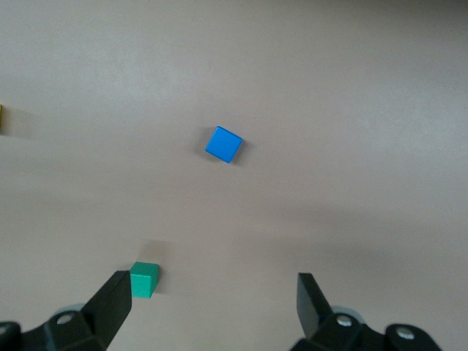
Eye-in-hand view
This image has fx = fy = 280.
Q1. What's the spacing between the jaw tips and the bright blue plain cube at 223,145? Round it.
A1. About 36 centimetres

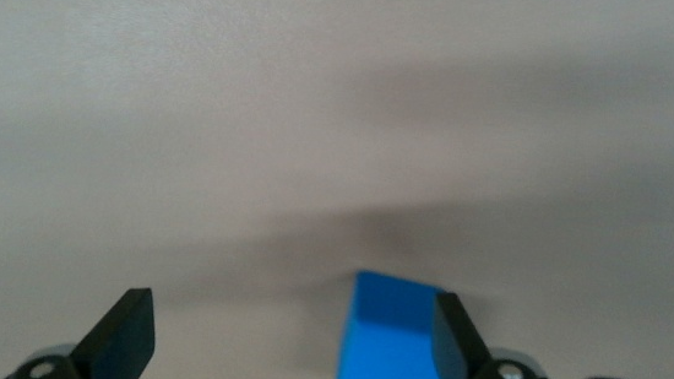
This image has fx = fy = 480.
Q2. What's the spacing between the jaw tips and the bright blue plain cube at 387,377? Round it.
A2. About 8 centimetres

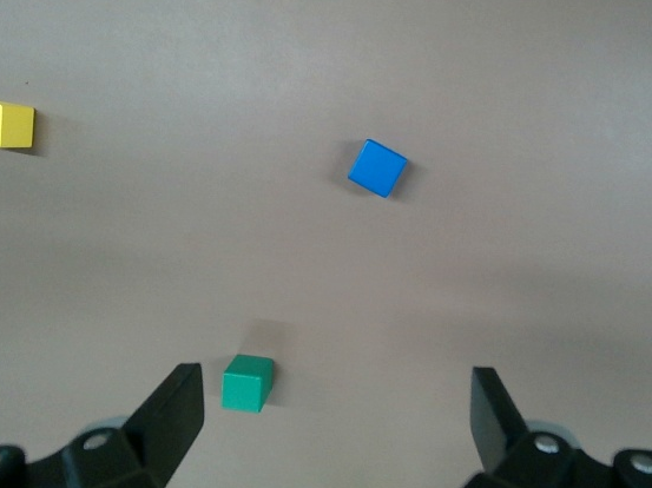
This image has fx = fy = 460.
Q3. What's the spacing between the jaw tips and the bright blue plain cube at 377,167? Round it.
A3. About 36 centimetres

